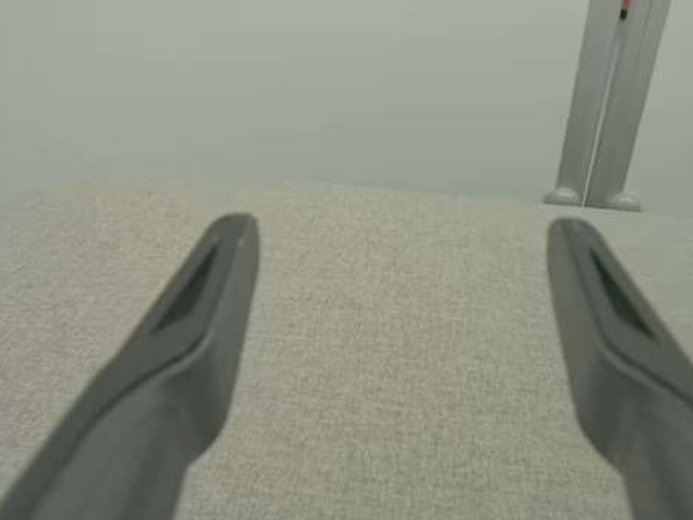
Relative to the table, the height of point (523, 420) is 0 mm.
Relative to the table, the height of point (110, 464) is 164 mm.
